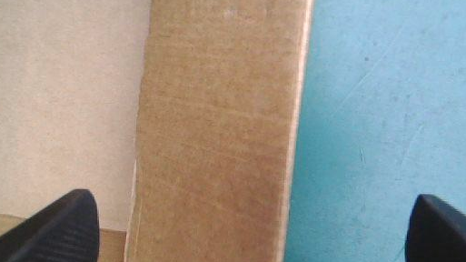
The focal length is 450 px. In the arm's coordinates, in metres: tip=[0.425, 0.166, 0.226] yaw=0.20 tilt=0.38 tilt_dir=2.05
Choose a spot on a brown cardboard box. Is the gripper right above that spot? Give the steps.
Brown cardboard box: at (48, 122)
Going straight down, the gripper lands at: (262, 199)
Error right in the picture ~ -0.138 m
Error up in the picture ~ 0.020 m
Picture right, in the arm's axes = (cos(yaw), sin(yaw)) = (cos(0.20), sin(0.20)) = (0.980, 0.199)
Picture up, in the arm's axes = (-sin(yaw), cos(yaw)) = (-0.199, 0.980)
Move = error right * picture right + error up * picture up = -0.138 * (0.980, 0.199) + 0.020 * (-0.199, 0.980) = (-0.139, -0.008) m
Goal = tip + move = (0.425, 0.166) + (-0.139, -0.008) = (0.286, 0.158) m
Length of the move = sqrt((-0.139)**2 + (-0.008)**2) = 0.139 m
Lined up (within 0.02 m)? 0.139 >= 0.02, so no
